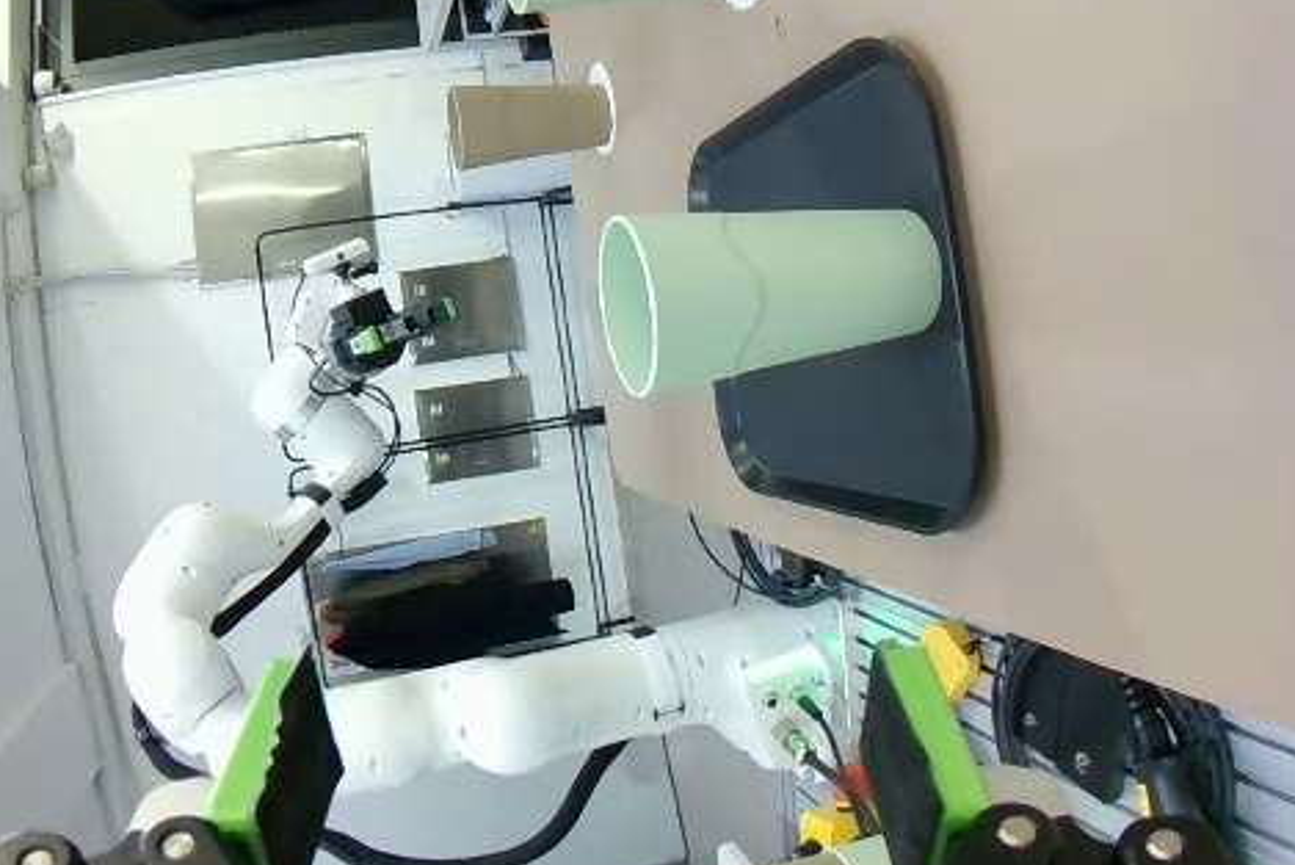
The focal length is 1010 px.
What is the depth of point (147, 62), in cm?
409.6
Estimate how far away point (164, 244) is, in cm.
403.8
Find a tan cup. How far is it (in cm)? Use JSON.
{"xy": [501, 125], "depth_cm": 95.3}
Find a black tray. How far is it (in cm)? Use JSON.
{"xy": [868, 435], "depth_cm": 58.0}
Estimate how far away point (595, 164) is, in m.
1.070
